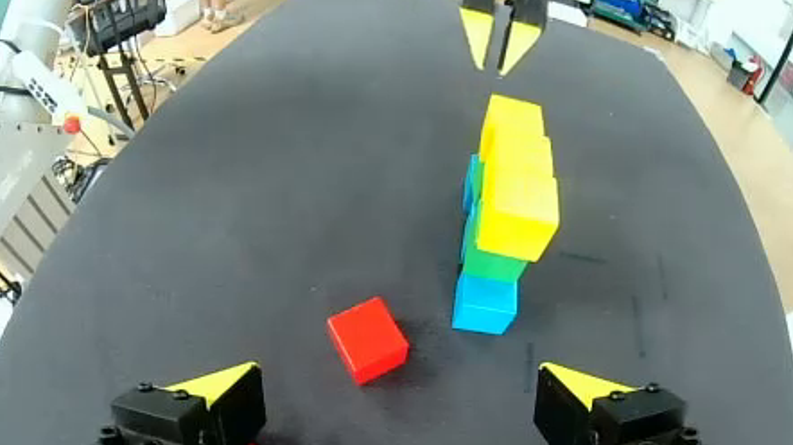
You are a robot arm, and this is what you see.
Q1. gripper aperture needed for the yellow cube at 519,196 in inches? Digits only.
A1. 1.3

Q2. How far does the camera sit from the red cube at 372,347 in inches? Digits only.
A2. 6.9

